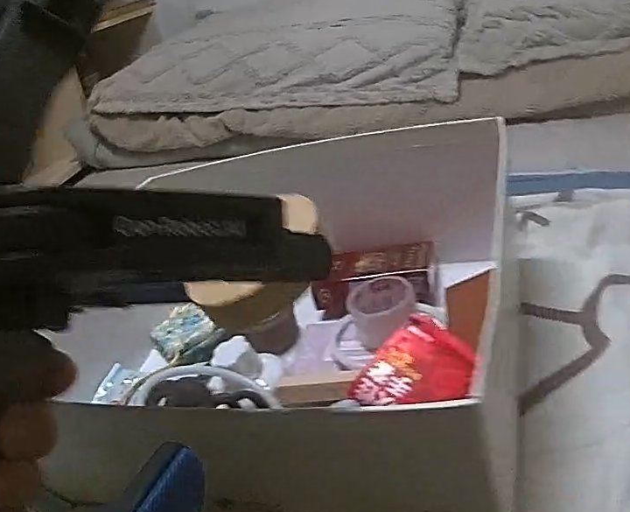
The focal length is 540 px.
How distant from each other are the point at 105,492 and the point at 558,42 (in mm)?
760

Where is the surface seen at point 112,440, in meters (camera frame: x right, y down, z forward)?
(-0.090, 0.075, 0.210)

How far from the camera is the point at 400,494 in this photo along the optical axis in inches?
6.76

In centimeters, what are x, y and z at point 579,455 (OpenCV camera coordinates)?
(12.6, 9.8, 22.8)

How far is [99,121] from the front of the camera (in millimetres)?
973

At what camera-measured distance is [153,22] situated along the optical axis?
128.4 cm

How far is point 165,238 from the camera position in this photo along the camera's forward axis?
12.3 centimetres

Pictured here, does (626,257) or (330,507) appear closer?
(330,507)

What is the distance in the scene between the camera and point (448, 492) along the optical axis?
165 millimetres

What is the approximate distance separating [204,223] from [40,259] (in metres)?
0.042

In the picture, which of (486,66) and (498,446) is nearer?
(498,446)

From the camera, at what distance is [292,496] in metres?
0.190

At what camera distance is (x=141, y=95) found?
0.941m

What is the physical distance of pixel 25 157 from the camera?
0.384 feet

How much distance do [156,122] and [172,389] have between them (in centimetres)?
75.4

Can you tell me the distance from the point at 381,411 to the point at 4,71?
13.9 cm

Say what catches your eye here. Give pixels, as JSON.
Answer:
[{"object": "disc", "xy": [233, 294]}]

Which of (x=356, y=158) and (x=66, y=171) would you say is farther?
(x=66, y=171)
